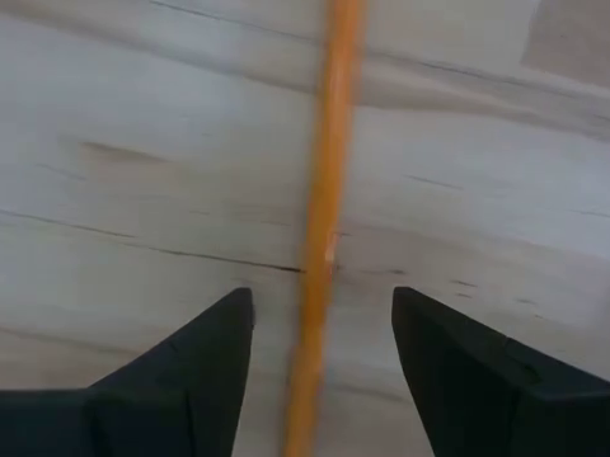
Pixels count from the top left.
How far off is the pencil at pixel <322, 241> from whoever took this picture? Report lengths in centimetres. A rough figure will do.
11 centimetres

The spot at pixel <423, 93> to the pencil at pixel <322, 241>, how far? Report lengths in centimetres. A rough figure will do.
5 centimetres

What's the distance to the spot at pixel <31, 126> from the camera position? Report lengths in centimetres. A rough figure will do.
10 centimetres

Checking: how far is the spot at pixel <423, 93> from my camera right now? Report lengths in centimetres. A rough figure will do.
11 centimetres

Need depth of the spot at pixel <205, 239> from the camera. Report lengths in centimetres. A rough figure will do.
11 centimetres

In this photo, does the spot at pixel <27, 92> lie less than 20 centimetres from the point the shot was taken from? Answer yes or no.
Yes

